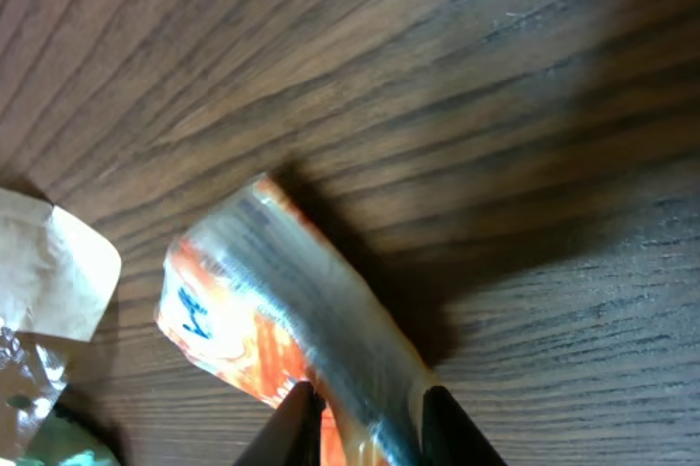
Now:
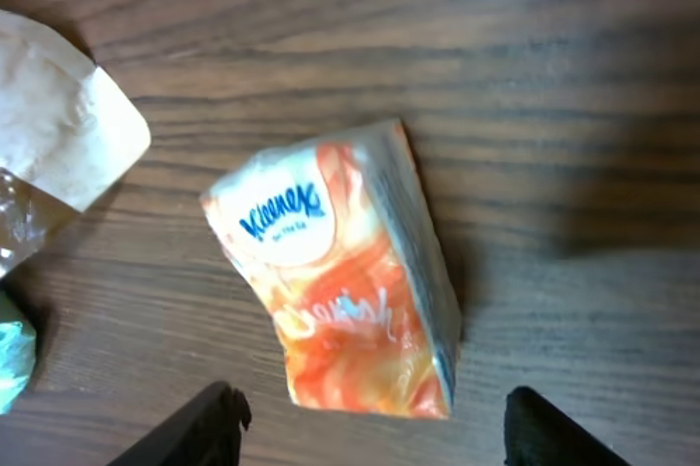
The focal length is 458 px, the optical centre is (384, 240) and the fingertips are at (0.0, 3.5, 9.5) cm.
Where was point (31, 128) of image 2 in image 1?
[12, 283]
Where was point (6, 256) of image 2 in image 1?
[40, 400]
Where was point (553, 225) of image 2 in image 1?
[501, 223]
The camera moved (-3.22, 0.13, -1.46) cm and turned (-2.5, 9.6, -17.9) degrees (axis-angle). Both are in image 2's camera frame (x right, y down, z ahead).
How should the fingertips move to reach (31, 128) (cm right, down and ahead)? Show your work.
Match in image 1: (12, 283)
Lens distortion: small
Corrected for the turn = (12, 283) rotated by (2.5, -9.6, 17.9) degrees = (-128, 119)
Shift in x = -128 − 31 = -159 px
Pixels from centre = -128 − 384 = -512 px
Depth = (focal length × move right − pixels from centre × move ahead) / shift = (458 × (-3.22) − (-512) × (-1.46)) / (-159) = (-1474.76 − 747.52) / (-159) = -2222.28 / (-159) = 14.0 cm
Right of the camera = (x − centre x) × depth / focal length = (31 − 384) × 14.0 / 458 = -10.8 cm
Down from the camera = (y − centre y) × depth / focal length = (128 − 240) × 14.0 / 458 = -3.4 cm
From the fingertips = (right, down, depth) − fingertips = (-10.8, -3.4, 14.0) − (0.0, 3.5, 9.5) = (-10.8, -6.9, 4.5) cm
Between the fingers? no
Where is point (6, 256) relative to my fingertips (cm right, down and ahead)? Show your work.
Match in image 1: (40, 400)
Lens distortion: small
Corrected for the turn = (40, 400) rotated by (2.5, -9.6, 17.9) degrees = (-131, 259)
Shift in x = -131 − 6 = -137 px
Pixels from centre = -131 − 384 = -515 px
Depth = (focal length × move right − pixels from centre × move ahead) / shift = (458 × (-3.22) − (-515) × (-1.46)) / (-137) = (-1474.76 − 751.9) / (-137) = -2226.66 / (-137) = 16.3 cm
Right of the camera ≈ -13.7 cm
Down from the camera ≈ 0.6 cm
From the fingertips = (right, down, depth) − fingertips = (-13.7, 0.6, 16.3) − (0.0, 3.5, 9.5) = (-13.7, -2.9, 6.8) cm
Between the fingers? no
